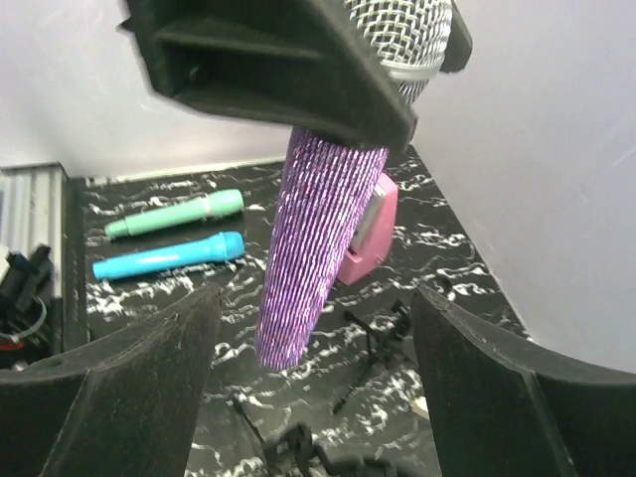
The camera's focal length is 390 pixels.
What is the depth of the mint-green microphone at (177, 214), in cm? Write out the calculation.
True size ≈ 23.6 cm
Endpoints: (106, 232), (242, 198)
Size in pixels = √((242 − 106)² + (232 − 198)²) = 140 px
Depth = focal length × true size ÷ size in pixels = 390 × 23.6 ÷ 140 = 65.7 cm
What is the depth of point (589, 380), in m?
0.06
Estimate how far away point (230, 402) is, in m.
0.55
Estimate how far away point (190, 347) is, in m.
0.12
